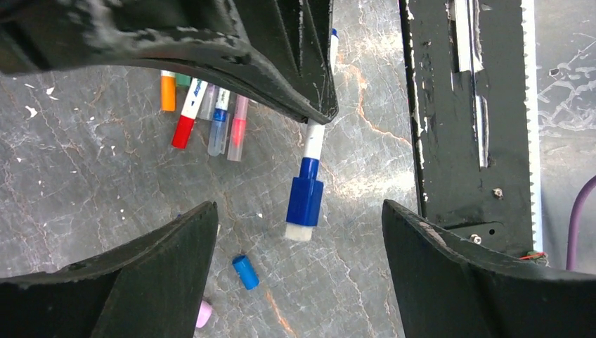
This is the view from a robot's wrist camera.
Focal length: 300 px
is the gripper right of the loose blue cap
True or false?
True
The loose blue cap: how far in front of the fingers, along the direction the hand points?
3.0 cm
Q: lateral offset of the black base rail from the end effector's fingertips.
15.8 cm right
